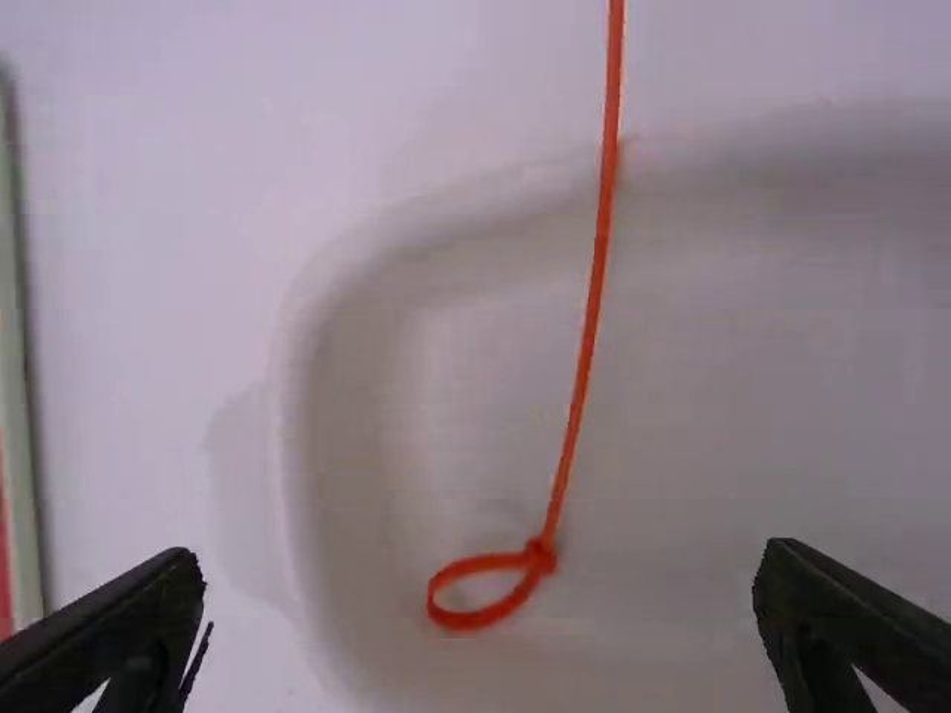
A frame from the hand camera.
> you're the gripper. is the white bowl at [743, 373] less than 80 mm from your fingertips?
No
